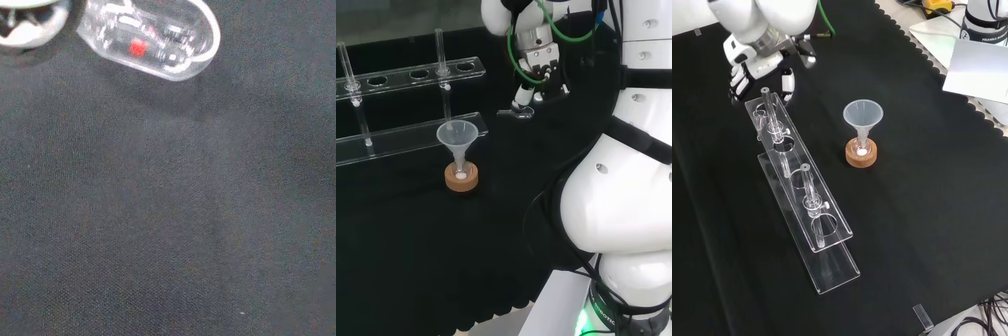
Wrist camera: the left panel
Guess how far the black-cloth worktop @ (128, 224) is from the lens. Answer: Approx. 18.2 centimetres
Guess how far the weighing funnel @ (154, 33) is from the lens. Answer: Approx. 21.3 centimetres
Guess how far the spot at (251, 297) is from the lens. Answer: Approx. 17.7 centimetres
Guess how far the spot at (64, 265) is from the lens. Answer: Approx. 17.1 centimetres
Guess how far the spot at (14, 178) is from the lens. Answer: Approx. 18.3 centimetres
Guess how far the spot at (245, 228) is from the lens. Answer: Approx. 19.0 centimetres
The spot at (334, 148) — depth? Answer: Approx. 21.5 centimetres
